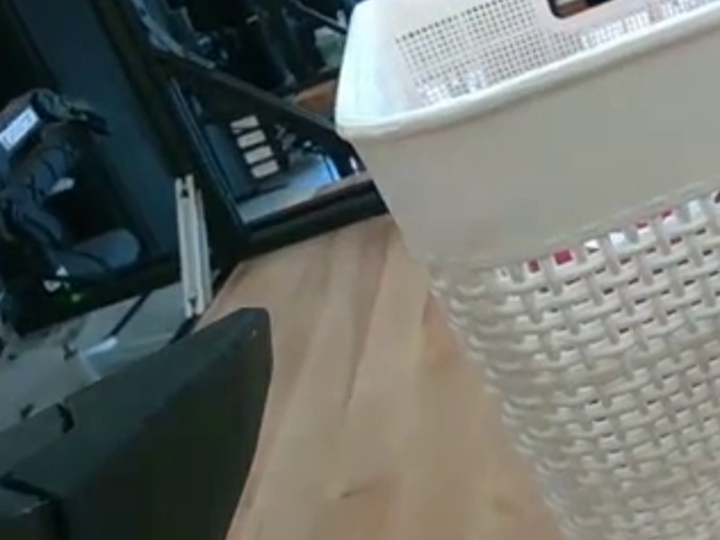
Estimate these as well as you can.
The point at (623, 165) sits 0.108 m from the camera.
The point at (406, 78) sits 0.392 m from the camera.
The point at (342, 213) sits 0.778 m from the camera.
